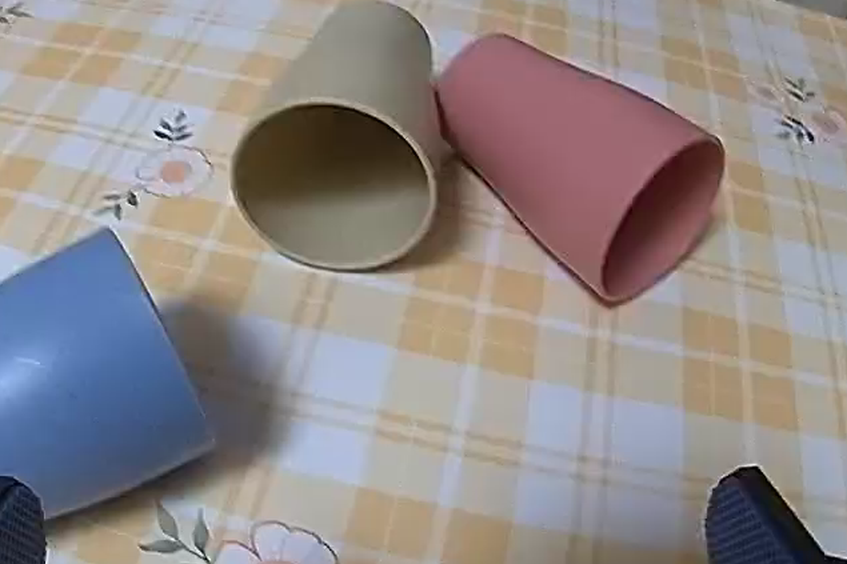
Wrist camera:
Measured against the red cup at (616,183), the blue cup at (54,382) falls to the left in the image.
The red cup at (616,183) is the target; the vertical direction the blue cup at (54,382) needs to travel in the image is up.
